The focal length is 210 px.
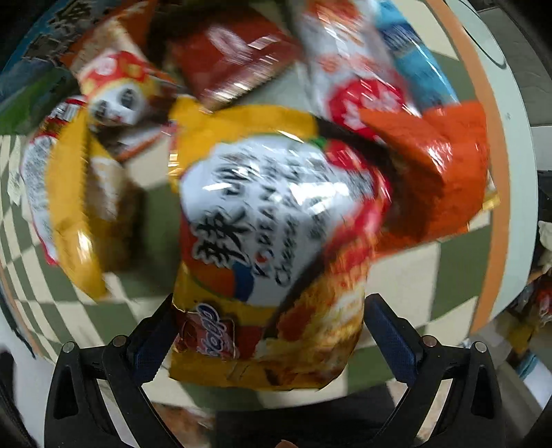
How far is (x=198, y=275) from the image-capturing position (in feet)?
0.265

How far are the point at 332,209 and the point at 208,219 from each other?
0.044m

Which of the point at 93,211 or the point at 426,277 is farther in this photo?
the point at 426,277

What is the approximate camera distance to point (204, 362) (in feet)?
0.320

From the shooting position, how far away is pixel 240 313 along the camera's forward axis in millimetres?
83

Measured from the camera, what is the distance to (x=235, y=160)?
73 millimetres

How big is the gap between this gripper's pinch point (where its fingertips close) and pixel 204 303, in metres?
0.055

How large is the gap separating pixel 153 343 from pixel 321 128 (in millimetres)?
119

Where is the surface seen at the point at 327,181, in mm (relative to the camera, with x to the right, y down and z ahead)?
(19, -19, 74)

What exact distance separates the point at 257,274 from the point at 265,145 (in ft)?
0.157

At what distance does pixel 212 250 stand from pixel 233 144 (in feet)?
0.134

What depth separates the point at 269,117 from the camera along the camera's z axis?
0.078 metres

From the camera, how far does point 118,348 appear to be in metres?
0.060

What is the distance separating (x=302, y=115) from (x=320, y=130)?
0.033 feet

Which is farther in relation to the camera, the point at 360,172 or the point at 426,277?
the point at 426,277

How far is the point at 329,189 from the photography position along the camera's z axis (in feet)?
0.242

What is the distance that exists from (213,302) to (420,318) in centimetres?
13.9

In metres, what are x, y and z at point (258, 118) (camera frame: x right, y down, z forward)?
(-0.007, -0.047, 0.078)

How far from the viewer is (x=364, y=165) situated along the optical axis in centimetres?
7.9

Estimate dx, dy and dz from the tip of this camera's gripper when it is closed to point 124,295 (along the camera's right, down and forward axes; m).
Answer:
(-0.120, 0.013, 0.004)

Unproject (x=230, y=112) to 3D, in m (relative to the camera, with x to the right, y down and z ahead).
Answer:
(-0.019, -0.052, 0.080)

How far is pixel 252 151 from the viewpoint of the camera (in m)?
0.074

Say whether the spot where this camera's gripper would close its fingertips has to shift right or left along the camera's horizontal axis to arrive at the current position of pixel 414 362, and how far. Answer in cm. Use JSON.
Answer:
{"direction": "right", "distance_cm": 5.2}

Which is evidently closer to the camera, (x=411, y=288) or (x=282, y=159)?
(x=282, y=159)
